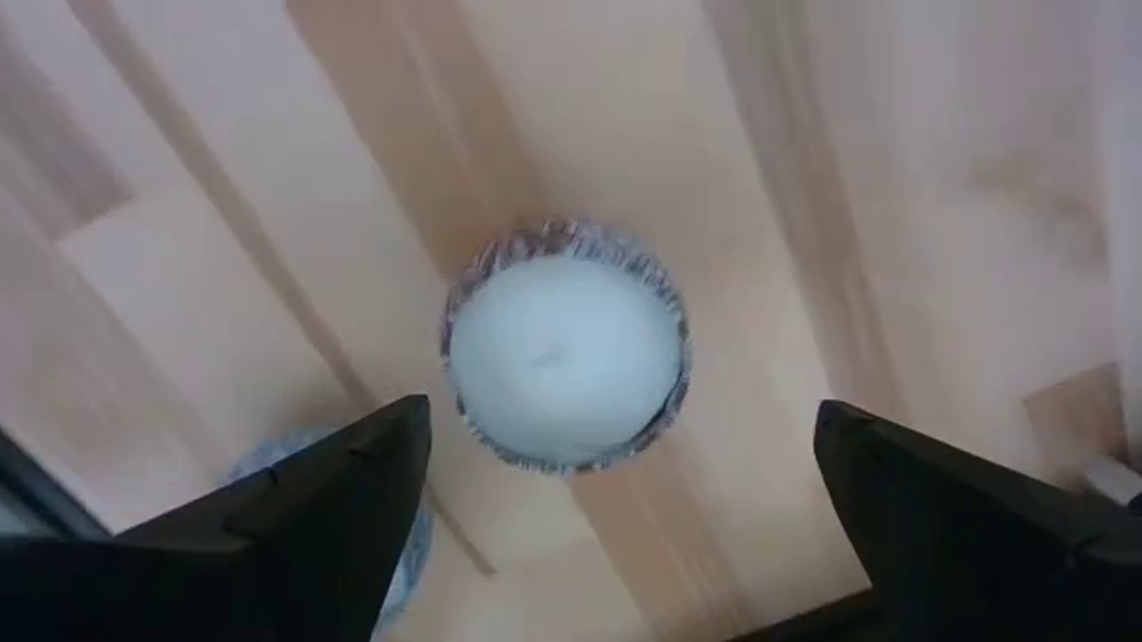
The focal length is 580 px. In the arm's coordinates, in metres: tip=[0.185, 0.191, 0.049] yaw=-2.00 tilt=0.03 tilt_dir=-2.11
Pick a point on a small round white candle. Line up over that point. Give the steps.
Small round white candle: at (562, 368)
Spot straight below the gripper: (615, 366)
Offset right in the picture: about -0.011 m
Offset up in the picture: about 0.000 m
Picture right, in the arm's axes = (cos(yaw), sin(yaw)) = (cos(-2.00), sin(-2.00)) = (-0.416, -0.909)
Picture up, in the arm's axes = (-sin(yaw), cos(yaw)) = (0.909, -0.416)
Move = offset right * picture right + offset up * picture up = -0.011 * (-0.416, -0.909) + 0.000 * (0.909, -0.416) = (0.005, 0.010) m
Target = tip + move = (0.185, 0.191) + (0.005, 0.010) = (0.190, 0.201) m
Distance to move = sqrt(0.005^2 + 0.010^2) = 0.011 m
Lined up to begin with (within 0.02 m)? 0.011 < 0.02, so yes
